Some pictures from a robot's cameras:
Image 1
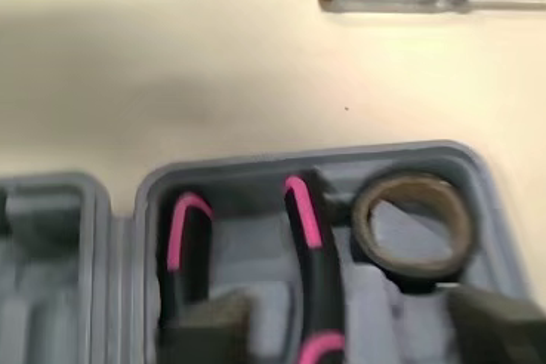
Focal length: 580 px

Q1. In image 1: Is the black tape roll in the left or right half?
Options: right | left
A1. right

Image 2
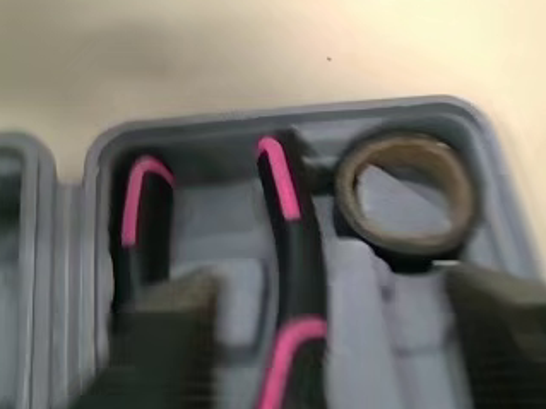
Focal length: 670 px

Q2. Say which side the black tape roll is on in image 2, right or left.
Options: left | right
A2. right

